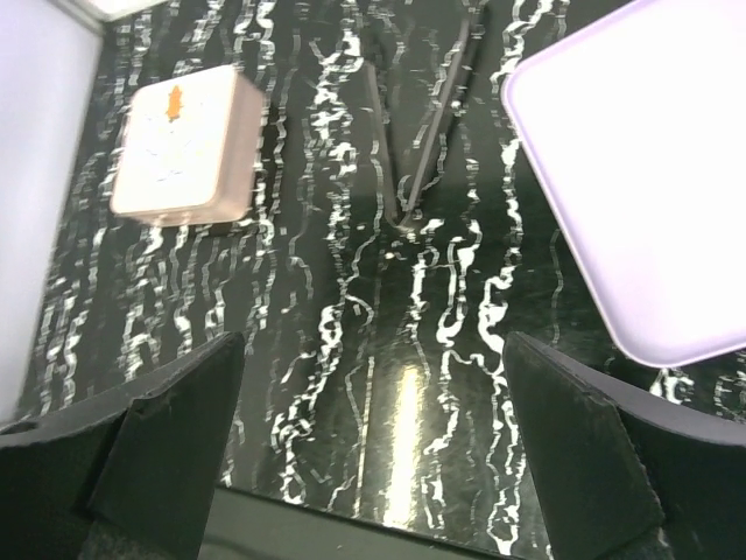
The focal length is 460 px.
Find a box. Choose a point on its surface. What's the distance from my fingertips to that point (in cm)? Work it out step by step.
Where the fingertips would meet: pixel (372, 344), depth ~ 14.9 cm
Box: pixel (182, 146), depth ~ 55.1 cm
Ahead = object depth - fingertip depth = 55.1 - 14.9 = 40.2 cm
Right of the fingertips ~ -23.5 cm
Down from the fingertips ~ -18.7 cm
Straight-line distance = sqrt(ahead**2 + right**2 + down**2) = sqrt(40.2**2 + (-23.5)**2 + (-18.7)**2) = 50.2 cm
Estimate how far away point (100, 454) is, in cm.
7.4
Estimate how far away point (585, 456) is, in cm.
9.3
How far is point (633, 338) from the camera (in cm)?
36.0
